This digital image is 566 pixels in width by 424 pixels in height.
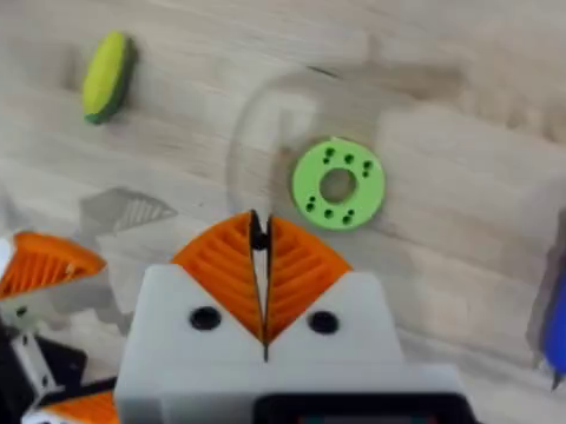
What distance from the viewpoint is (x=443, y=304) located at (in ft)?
1.54

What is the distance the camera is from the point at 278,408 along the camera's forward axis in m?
0.09

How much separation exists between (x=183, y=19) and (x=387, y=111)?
219 mm

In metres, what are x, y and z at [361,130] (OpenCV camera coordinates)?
(0.077, -0.082, 0.434)

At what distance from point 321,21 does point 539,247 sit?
1.035 feet

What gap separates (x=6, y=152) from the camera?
44.0 centimetres

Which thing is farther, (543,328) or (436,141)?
(543,328)

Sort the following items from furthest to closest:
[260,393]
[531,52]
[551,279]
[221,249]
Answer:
[551,279], [531,52], [221,249], [260,393]

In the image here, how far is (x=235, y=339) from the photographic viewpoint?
11.6 cm

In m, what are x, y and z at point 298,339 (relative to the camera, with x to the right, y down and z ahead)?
(0.004, 0.035, 0.118)

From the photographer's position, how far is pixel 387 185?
445 millimetres

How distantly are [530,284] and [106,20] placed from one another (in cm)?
50.7

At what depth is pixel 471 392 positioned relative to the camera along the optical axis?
1.608 ft

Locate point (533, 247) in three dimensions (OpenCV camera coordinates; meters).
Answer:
(0.253, 0.036, 0.457)

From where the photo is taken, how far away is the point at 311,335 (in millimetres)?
120

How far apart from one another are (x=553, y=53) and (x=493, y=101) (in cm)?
6.7

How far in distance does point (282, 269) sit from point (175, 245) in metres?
0.33

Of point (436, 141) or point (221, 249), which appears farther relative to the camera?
point (436, 141)

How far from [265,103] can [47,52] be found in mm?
227

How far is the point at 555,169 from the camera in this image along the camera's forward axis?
440mm

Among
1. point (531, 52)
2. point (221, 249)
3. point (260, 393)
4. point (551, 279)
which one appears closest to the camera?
point (260, 393)

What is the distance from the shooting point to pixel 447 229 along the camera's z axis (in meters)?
0.45

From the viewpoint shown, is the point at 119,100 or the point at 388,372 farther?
the point at 119,100
